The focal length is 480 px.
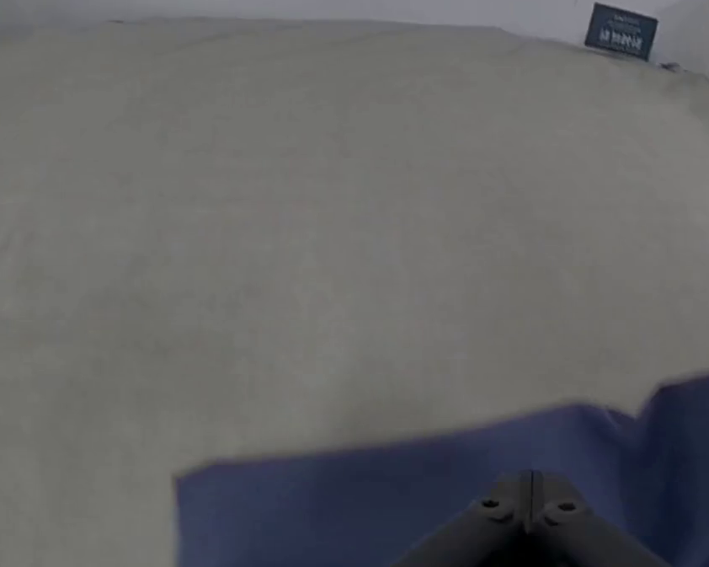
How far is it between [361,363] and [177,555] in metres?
0.122

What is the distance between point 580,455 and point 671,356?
97 mm

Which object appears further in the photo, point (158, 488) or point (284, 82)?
point (284, 82)

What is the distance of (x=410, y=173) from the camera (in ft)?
1.208

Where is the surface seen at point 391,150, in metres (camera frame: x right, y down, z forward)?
(0.028, -0.112, 0.396)

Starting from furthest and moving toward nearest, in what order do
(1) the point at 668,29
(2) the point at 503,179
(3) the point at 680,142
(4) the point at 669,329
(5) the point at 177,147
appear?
(1) the point at 668,29 > (3) the point at 680,142 > (5) the point at 177,147 > (2) the point at 503,179 > (4) the point at 669,329

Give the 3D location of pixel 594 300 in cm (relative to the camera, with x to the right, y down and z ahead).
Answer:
(14.4, 1.1, 26.2)

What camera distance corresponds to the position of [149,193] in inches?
13.42

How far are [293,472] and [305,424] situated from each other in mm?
23

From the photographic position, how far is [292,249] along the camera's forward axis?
0.969 feet

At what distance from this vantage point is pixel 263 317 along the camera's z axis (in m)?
0.255

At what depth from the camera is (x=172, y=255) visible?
0.954 ft

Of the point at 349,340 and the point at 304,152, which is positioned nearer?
the point at 349,340

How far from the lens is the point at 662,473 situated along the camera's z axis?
0.547ft

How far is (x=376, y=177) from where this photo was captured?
14.20 inches

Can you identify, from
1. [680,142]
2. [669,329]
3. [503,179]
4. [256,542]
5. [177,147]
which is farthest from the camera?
[680,142]

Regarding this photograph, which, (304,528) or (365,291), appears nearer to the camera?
(304,528)

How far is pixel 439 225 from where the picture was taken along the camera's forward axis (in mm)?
317

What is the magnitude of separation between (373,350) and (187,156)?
0.815 feet

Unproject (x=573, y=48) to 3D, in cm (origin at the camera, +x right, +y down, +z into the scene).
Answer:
(42.9, -50.6, 85.0)

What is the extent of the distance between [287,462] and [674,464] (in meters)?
0.169

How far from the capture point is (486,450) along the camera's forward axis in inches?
7.58

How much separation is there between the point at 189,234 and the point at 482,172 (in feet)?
0.754
